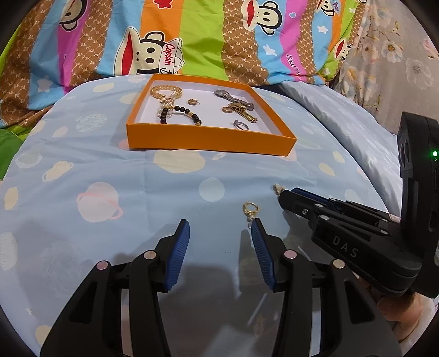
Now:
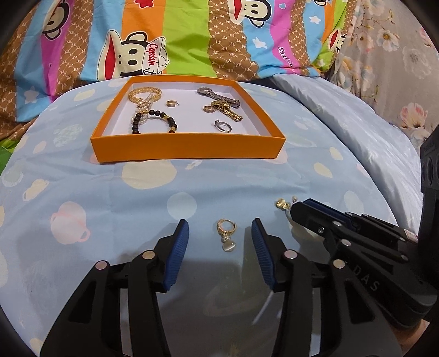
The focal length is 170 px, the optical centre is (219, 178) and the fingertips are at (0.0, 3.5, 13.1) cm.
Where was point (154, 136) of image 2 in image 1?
[184, 127]
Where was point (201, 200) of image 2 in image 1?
[229, 186]
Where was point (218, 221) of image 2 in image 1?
[244, 203]
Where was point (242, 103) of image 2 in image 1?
[256, 106]
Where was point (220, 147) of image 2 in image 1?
[241, 142]
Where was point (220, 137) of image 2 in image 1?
[241, 133]
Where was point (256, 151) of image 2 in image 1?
[271, 149]
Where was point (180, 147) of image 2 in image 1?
[206, 140]
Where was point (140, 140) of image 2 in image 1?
[171, 130]
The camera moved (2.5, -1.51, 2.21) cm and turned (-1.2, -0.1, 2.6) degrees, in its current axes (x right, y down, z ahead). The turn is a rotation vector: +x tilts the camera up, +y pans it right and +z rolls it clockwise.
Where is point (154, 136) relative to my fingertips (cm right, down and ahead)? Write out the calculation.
In image 1: (184, 127)
Lens distortion: too large to triangulate
Depth ≈ 14.2 cm
Right of the camera ≈ -5.9 cm
Down from the camera ≈ -3.8 cm
Offset = (right, down, depth) - fingertips = (-5.9, -3.8, 14.2) - (0.0, 3.5, 13.1) = (-5.9, -7.3, 1.1) cm
If I closed now, would that point be between the fingertips? no
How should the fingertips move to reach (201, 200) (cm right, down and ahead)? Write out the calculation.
In image 1: (229, 186)
Lens distortion: small
Without the rotation = (229, 186) rotated by (1.2, 0.1, -2.6) degrees = (230, 182)
Shift in x = 230 - 201 = 29 px
Pixels from centre = 230 - 219 = 11 px
Depth = (focal length × move right - pixels from centre × move ahead) / shift = (170 × 2.5 - 11 × 2.21) / 29 = (425 - 24.31) / 29 = 400.69 / 29 = 13.8 cm
Right of the camera = (x - centre x) × depth / focal length = (201 - 219) × 13.8 / 170 = -1.5 cm
Down from the camera = (y - centre y) × depth / focal length = (200 - 178) × 13.8 / 170 = 1.8 cm
Offset = (right, down, depth) - fingertips = (-1.5, 1.8, 13.8) - (0.0, 3.5, 13.1) = (-1.5, -1.7, 0.7) cm
If I closed now, would that point be between the fingertips? maybe
